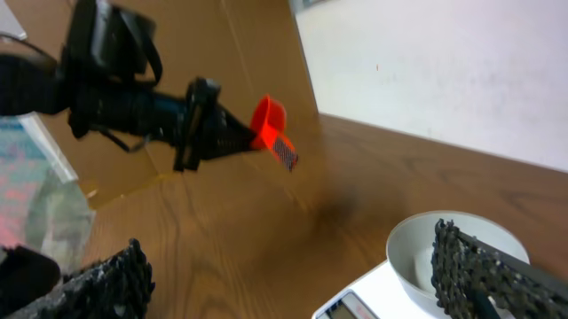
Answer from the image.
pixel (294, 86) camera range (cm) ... 102.9
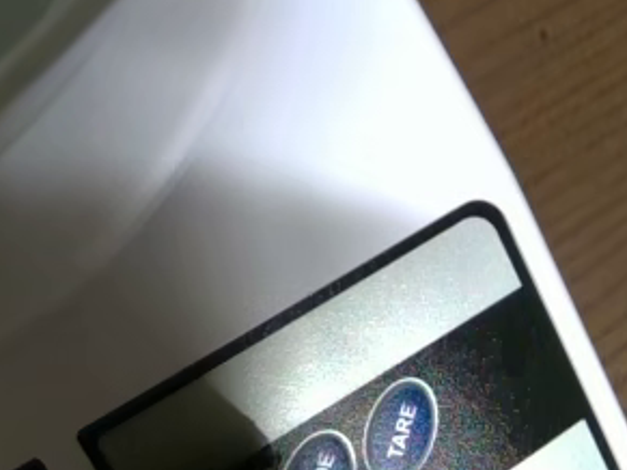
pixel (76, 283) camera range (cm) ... 8.9
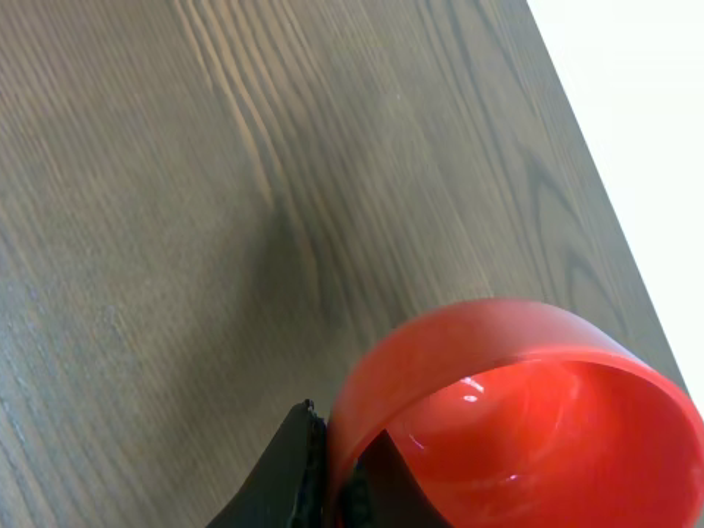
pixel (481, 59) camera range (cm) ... 41.1
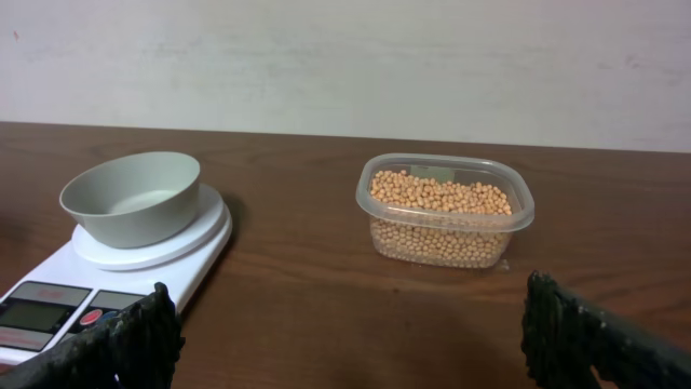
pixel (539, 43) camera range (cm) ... 50.8
